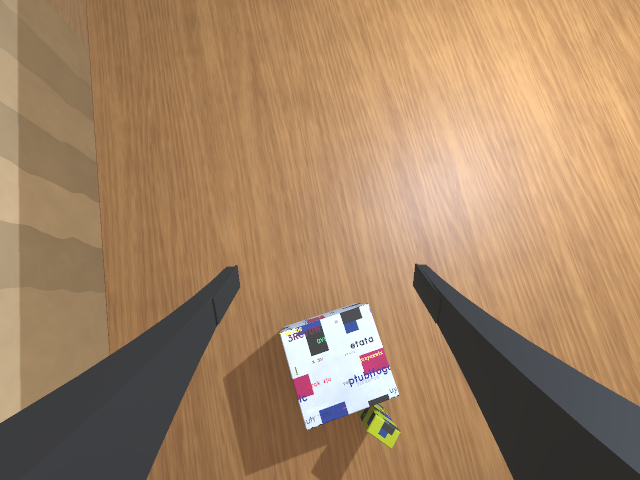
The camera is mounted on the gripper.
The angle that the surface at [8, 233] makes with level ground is 90 degrees.
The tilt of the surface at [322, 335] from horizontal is 0 degrees.
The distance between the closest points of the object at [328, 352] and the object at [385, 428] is 1.0 cm.
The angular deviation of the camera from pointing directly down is 12 degrees.
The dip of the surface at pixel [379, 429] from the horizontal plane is 0 degrees.
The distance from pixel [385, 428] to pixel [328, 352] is 8.3 cm.
